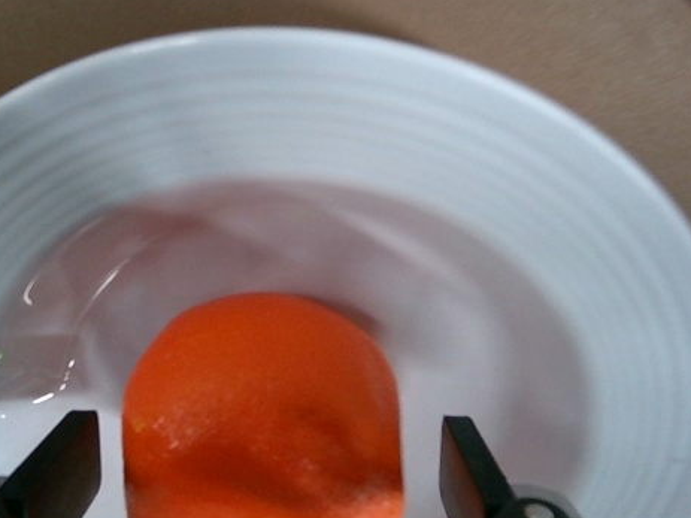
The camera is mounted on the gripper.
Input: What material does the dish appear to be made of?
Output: The dish appears to be made of glazed ceramic.
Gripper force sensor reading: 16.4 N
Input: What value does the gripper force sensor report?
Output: It reports 16.4 N.
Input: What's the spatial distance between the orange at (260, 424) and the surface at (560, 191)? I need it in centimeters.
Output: 7.8
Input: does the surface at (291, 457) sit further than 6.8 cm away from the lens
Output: Yes
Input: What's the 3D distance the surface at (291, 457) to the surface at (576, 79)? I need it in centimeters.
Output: 10.3
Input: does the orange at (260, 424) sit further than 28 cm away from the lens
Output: No
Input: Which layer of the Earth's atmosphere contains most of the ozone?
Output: The stratosphere contains most of the ozone.
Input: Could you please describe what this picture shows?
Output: The picture shows a bright orange, rounded object resting in a pale, ridged dish on a brown surface, with two dark gripper fingers visible at the lower edge.
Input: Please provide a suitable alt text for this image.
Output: A robotic gripper is positioned around a round orange item in a white dish.
